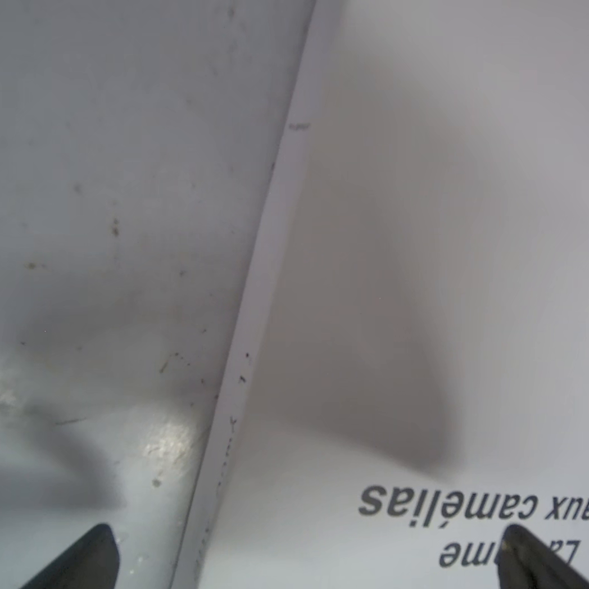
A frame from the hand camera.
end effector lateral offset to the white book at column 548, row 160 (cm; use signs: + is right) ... 6.0
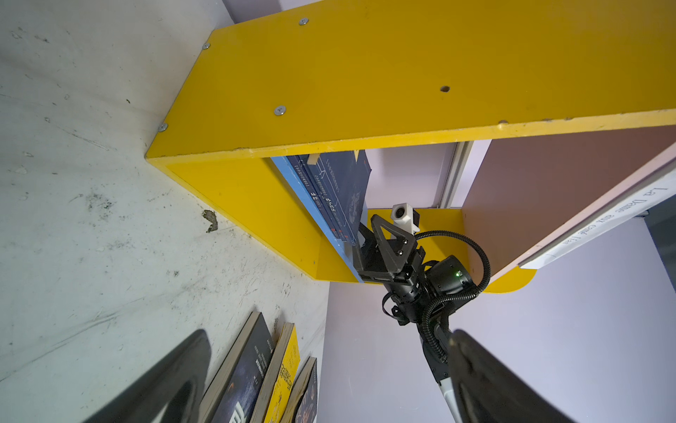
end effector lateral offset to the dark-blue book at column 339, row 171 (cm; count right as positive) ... 1.1
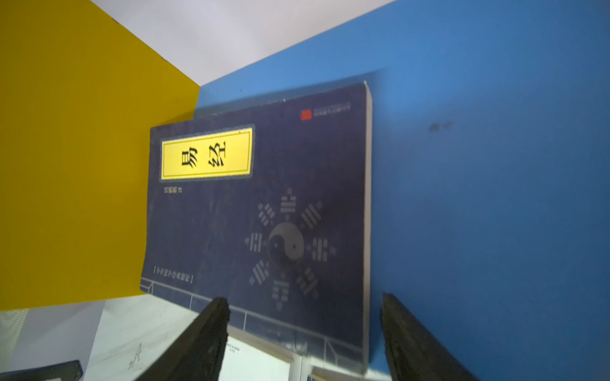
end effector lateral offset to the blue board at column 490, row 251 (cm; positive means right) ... 7.7
